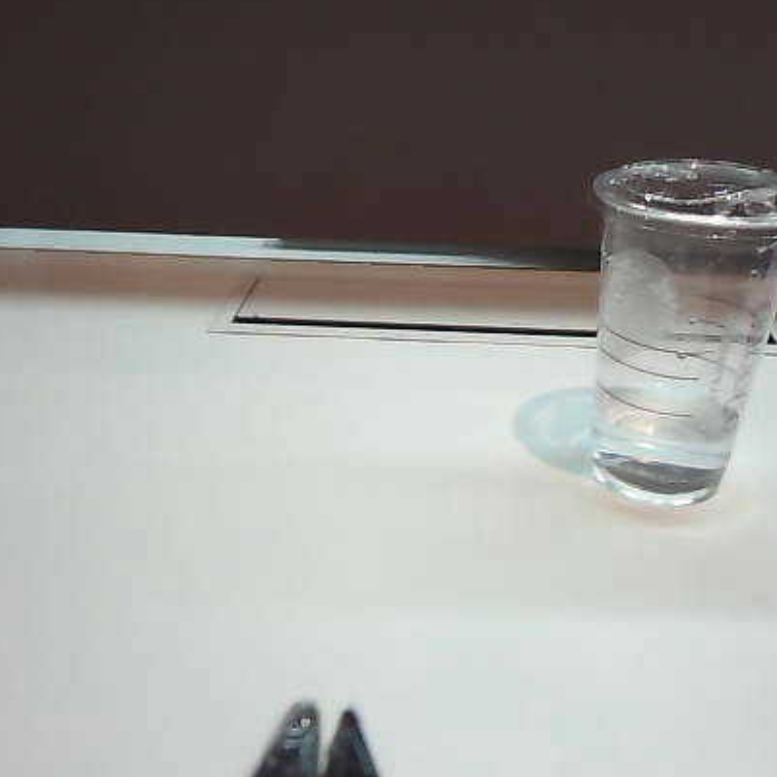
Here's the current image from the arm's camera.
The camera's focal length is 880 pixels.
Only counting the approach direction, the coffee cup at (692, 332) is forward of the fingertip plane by 28.1 centimeters.
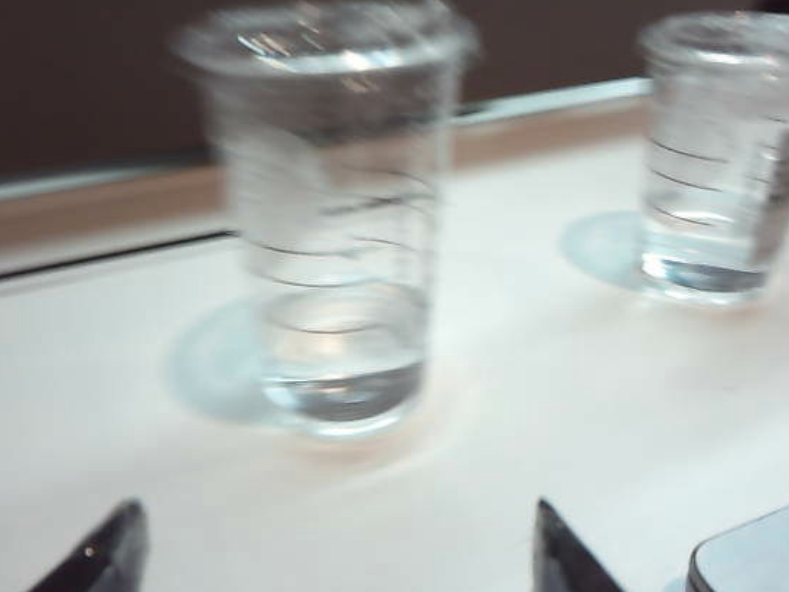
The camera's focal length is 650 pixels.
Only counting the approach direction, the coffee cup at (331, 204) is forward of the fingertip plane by 12.3 centimeters.
